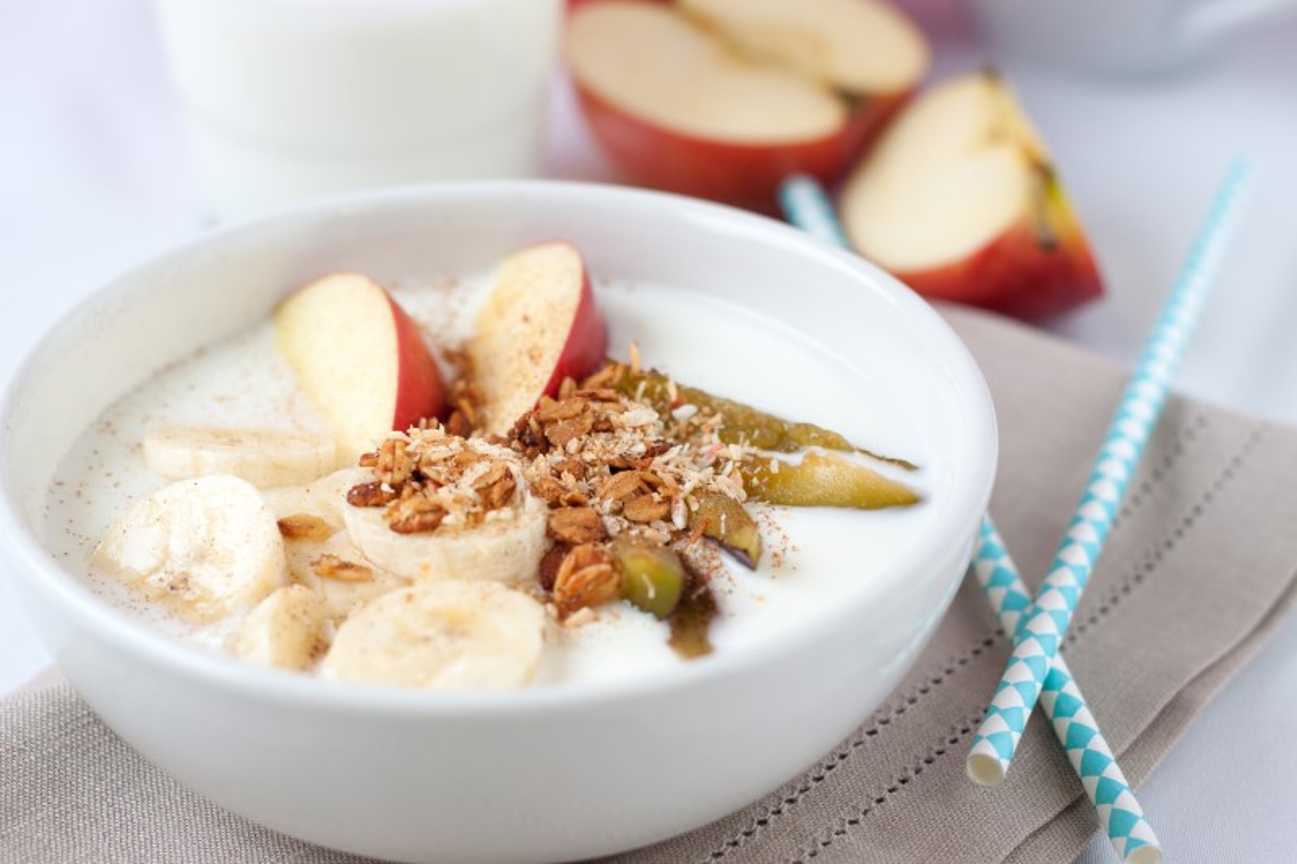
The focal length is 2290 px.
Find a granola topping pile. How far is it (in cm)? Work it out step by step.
Location: (577, 482)
Endpoints: (360, 462), (743, 498)
Span in pixels = √((743 − 360)² + (498 − 462)²) = 385 px
Real span ≈ 6.0 cm
Depth = focal length × real span / span in pixels = 2290 × 6.0 / 385 = 35.7 cm
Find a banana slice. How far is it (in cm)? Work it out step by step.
Location: (441, 637)
Endpoints: (329, 649), (543, 629)
Span in pixels = √((543 − 329)² + (649 − 629)²) = 215 px
Real span ≈ 3.0 cm
Depth = focal length × real span / span in pixels = 2290 × 3.0 / 215 = 32.0 cm
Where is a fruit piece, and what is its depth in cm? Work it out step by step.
Location: (738, 419)
Endpoints: (618, 380), (913, 467)
Span in pixels = √((913 − 618)² + (467 − 380)²) = 308 px
Real span ≈ 5.1 cm
Depth = focal length × real span / span in pixels = 2290 × 5.1 / 308 = 37.9 cm
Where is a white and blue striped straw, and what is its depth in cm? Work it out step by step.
Location: (1104, 493)
Endpoints: (978, 780), (1241, 162)
Span in pixels = √((1241 − 978)² + (780 − 162)²) = 672 px
Real span ≈ 11.7 cm
Depth = focal length × real span / span in pixels = 2290 × 11.7 / 672 = 39.9 cm
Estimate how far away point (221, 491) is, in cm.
35.1
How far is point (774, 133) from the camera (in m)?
0.538
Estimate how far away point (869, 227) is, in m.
0.523
